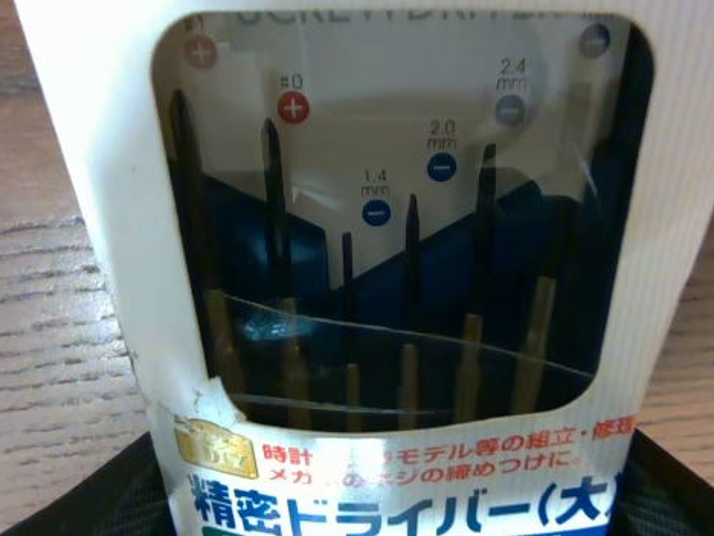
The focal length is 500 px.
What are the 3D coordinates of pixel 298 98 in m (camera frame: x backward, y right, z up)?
(-0.061, -0.007, 0.021)

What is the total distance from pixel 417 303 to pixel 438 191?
15 millimetres

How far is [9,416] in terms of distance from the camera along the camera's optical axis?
98mm

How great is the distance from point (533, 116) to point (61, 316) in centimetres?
8.3

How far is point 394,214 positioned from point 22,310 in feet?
0.22

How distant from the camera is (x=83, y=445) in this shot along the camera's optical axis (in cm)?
10.1

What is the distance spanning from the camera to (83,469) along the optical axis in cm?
10.4

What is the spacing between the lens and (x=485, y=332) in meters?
0.07

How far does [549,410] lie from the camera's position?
63 millimetres

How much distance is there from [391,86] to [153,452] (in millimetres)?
61

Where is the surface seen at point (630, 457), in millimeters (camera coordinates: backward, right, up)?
(-67, 38, -26)

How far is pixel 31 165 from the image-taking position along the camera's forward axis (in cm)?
7.6

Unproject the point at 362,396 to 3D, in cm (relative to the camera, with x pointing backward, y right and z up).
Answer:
(-6.6, 0.1, -1.7)

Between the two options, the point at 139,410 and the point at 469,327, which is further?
the point at 139,410

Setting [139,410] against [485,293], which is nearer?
[485,293]

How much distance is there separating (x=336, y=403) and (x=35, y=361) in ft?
0.20

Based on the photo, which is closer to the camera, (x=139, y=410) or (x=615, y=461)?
(x=615, y=461)

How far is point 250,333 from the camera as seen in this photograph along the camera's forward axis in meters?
0.07

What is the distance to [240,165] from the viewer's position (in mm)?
63

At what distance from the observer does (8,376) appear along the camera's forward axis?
3.69 inches

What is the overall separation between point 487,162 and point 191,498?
0.06 meters
